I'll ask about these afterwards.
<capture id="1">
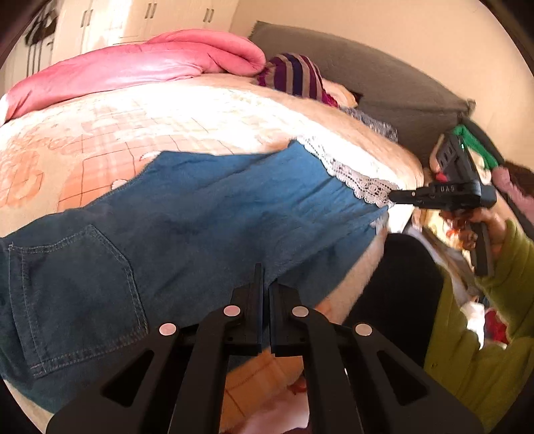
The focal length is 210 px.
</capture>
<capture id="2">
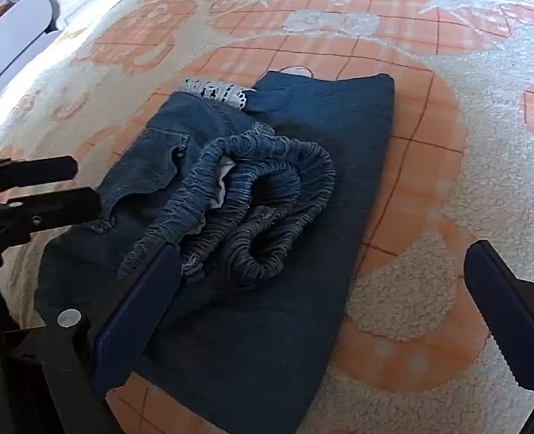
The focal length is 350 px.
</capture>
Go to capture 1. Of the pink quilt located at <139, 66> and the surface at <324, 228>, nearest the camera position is the surface at <324, 228>.
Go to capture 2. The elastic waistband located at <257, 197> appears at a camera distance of 7.0 inches.
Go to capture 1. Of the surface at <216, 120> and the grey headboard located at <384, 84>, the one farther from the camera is the grey headboard located at <384, 84>.
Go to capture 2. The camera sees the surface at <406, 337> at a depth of 5.9 inches.
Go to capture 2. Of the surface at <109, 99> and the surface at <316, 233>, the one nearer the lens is the surface at <316, 233>.
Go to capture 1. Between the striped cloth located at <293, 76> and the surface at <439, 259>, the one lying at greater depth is the striped cloth located at <293, 76>.
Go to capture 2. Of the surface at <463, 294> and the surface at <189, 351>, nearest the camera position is the surface at <463, 294>.
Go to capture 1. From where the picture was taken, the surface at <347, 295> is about 7.7 inches away.
